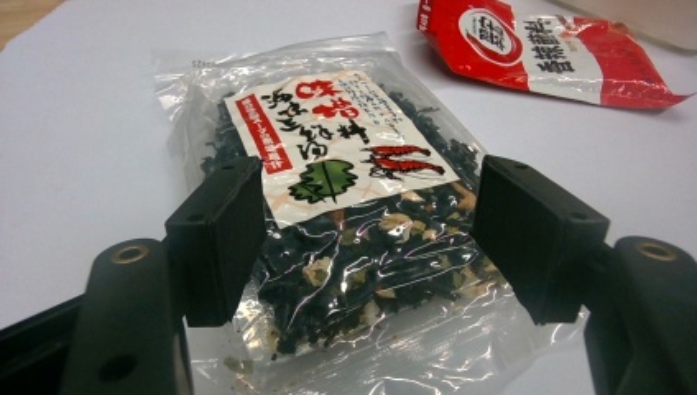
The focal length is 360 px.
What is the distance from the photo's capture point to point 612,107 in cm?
28.6

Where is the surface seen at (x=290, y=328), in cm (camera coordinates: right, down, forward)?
(-2.2, 4.9, 13.4)

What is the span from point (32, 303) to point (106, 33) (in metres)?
0.248

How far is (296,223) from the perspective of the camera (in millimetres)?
155

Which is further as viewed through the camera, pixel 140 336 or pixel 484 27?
pixel 484 27

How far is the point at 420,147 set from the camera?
0.668 feet

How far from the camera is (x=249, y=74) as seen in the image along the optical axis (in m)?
0.253

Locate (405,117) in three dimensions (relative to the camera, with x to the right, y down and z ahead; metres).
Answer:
(0.035, -0.050, 0.221)

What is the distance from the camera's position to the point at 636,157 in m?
0.247

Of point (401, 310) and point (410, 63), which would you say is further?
point (410, 63)

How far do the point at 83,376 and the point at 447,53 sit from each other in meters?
0.303

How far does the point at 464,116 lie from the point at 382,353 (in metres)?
0.188

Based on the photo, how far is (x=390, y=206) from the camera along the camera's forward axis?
0.552 feet

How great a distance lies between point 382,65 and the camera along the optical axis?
0.274 m

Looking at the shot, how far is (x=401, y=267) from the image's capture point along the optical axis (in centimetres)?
15.2

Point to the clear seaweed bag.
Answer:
[346,165]

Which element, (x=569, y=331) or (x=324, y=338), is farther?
(x=569, y=331)

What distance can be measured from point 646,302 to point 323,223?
0.116 meters
